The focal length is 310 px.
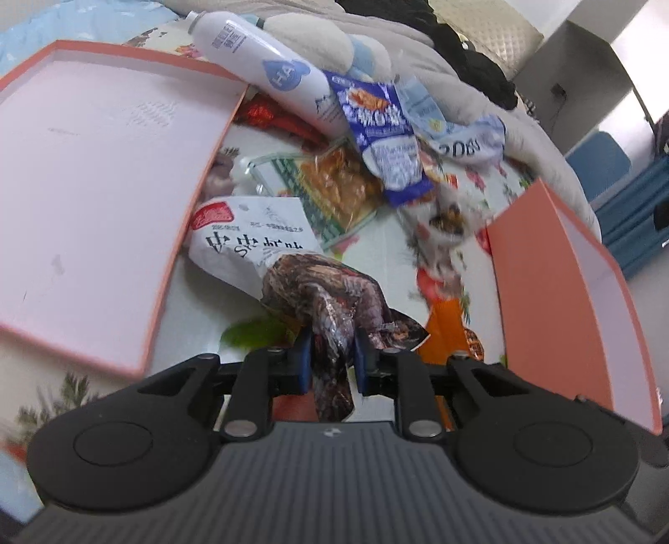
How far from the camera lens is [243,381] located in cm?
8.0

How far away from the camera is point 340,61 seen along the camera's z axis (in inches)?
13.18

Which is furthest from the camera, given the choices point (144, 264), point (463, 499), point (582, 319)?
point (582, 319)

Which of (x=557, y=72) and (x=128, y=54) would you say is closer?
(x=128, y=54)

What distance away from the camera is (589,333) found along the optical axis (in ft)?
0.682

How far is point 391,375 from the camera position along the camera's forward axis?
9.6 centimetres

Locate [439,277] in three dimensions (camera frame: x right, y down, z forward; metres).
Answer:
(0.110, 0.016, 0.319)

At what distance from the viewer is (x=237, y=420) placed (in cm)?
6.2

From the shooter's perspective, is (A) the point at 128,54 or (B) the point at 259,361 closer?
(B) the point at 259,361

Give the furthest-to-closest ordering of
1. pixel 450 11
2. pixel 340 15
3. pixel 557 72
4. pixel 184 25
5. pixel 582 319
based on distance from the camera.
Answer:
pixel 557 72
pixel 450 11
pixel 340 15
pixel 184 25
pixel 582 319

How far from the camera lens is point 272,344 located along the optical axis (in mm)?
201

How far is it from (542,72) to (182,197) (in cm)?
225.7

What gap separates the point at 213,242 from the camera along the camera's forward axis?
0.567 feet

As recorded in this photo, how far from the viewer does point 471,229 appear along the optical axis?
31.4cm

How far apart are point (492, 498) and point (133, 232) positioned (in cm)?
24.3

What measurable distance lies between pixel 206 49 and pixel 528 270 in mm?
434

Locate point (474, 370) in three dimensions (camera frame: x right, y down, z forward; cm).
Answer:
(4.4, 3.4, 8.8)

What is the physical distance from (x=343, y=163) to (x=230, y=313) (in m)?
0.196

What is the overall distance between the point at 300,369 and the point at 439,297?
236mm

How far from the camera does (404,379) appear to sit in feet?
0.271

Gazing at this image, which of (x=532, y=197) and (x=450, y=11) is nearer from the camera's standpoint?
(x=532, y=197)

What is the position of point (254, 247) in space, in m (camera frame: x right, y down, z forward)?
(-0.046, -0.009, 0.174)

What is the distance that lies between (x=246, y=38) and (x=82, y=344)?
0.306 metres
